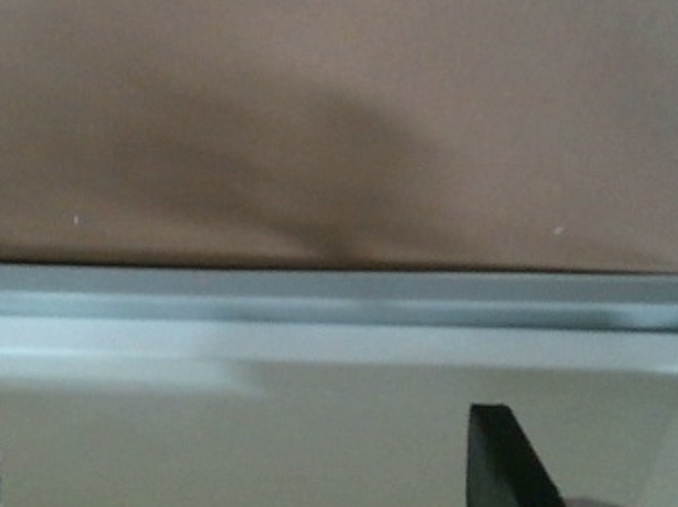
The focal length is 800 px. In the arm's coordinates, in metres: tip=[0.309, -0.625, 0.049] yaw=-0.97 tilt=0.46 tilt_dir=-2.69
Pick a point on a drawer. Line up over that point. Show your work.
Drawer: at (217, 353)
Going straight down, the gripper lands at: (247, 349)
Gap right in the picture: about -0.006 m
Gap up in the picture: about 0.000 m
Picture right, in the arm's axes = (cos(yaw), sin(yaw)) = (cos(-0.97), sin(-0.97)) = (0.565, -0.825)
Picture up, in the arm's axes = (-sin(yaw), cos(yaw)) = (0.825, 0.565)
Move = gap right * picture right + gap up * picture up = -0.006 * (0.565, -0.825) + 0.000 * (0.825, 0.565) = (-0.003, 0.005) m
New position = tip + move = (0.309, -0.625) + (-0.003, 0.005) = (0.306, -0.620) m
Distance to move = sqrt((-0.003)^2 + 0.005^2) = 0.006 m
Lined up before the move (within 0.02 m)? 0.006 < 0.02, so yes
